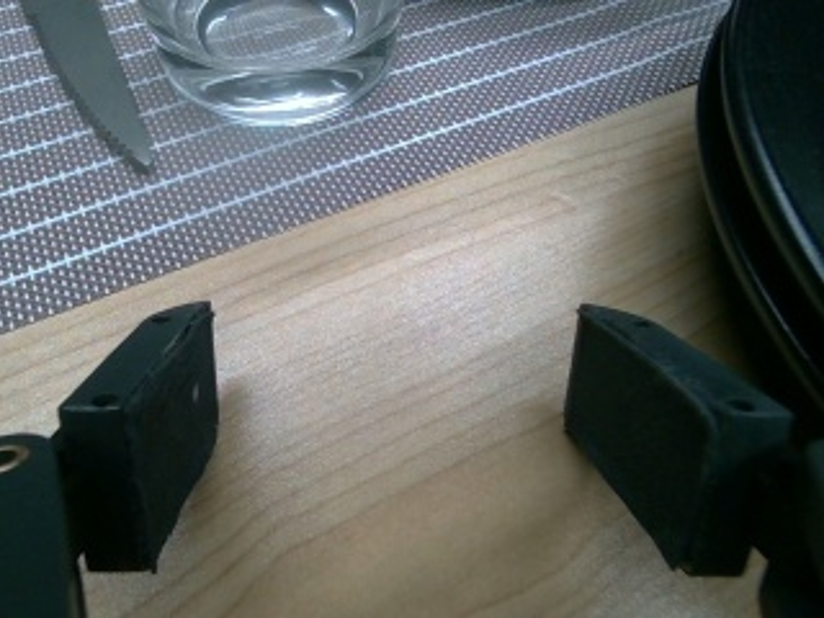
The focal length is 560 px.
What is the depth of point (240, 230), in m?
0.12
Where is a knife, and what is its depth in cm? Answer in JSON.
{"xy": [96, 70], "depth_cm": 15.0}
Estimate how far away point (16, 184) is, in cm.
13.2
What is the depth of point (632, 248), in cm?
12.4
